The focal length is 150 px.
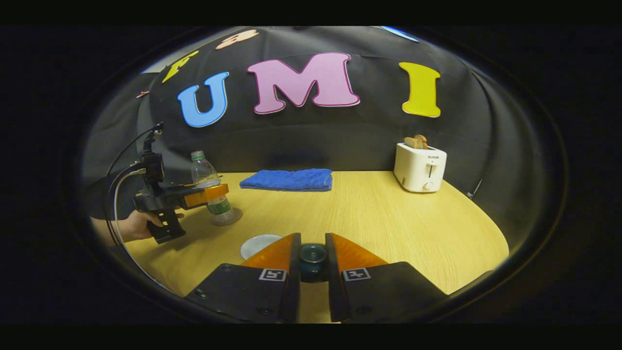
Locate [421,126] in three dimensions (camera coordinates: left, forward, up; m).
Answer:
(-0.420, 0.381, 0.263)

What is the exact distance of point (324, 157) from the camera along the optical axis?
1.840ft

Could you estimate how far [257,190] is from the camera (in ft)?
1.68

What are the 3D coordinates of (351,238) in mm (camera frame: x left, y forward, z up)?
(-79, 266, -117)

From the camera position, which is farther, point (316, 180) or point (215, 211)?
point (316, 180)

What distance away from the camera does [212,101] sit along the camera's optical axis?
1.317ft

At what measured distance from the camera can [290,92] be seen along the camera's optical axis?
383 mm

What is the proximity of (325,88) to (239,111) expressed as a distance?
13.40 inches

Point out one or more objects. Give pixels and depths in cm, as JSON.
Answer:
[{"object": "teacup lid", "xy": [312, 255], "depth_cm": 11.2}]

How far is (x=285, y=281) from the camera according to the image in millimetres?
61

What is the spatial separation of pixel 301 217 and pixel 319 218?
43 mm

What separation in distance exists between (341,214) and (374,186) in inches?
7.48

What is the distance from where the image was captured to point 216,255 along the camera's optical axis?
0.22 meters

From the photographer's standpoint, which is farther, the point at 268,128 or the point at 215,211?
the point at 268,128

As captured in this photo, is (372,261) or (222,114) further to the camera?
(222,114)

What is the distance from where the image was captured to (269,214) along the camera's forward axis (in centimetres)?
37.3

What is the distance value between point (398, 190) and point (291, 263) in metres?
0.45

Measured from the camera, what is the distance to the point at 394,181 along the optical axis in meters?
0.47
